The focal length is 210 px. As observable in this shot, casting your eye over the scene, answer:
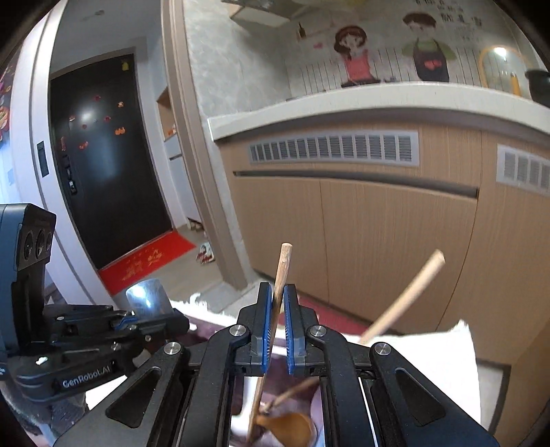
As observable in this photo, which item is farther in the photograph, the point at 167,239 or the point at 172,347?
the point at 167,239

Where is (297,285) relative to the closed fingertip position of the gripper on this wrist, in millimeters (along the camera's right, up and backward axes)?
(99, -200, -814)

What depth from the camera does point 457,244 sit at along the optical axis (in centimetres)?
36.6

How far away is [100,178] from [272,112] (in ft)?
6.58

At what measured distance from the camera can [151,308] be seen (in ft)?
0.44

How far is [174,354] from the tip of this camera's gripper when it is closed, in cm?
7.8

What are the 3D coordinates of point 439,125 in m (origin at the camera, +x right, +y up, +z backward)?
(0.337, 0.221, -0.295)

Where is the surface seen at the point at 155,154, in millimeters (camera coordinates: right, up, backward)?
(-1225, 800, -1799)

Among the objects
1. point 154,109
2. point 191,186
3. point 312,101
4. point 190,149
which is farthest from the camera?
point 154,109

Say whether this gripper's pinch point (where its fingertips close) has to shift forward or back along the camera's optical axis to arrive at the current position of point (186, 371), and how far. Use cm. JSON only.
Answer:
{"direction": "back", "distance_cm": 6.6}

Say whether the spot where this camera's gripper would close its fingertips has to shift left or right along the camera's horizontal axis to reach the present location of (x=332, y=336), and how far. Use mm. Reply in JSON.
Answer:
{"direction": "right", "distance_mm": 22}

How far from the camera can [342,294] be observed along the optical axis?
748 mm

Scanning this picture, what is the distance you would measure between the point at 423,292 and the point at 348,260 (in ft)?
0.88

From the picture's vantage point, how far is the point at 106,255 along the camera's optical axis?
1.72 m

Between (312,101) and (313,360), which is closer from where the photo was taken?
(313,360)

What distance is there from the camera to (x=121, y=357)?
0.08 metres

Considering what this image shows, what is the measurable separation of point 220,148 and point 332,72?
73.0 cm

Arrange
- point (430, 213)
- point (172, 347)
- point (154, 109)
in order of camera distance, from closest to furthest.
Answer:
1. point (172, 347)
2. point (430, 213)
3. point (154, 109)

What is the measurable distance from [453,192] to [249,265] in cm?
101.5

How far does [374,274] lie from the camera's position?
23.47 inches

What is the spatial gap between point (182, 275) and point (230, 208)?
2.403ft

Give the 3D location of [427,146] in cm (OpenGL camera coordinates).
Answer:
(32.4, 18.4, -33.8)

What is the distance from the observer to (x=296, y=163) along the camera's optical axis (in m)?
0.63

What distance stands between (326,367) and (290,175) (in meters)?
0.65

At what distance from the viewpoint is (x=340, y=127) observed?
18.44 inches

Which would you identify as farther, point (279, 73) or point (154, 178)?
point (154, 178)

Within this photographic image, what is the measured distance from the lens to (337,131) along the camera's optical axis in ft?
1.57
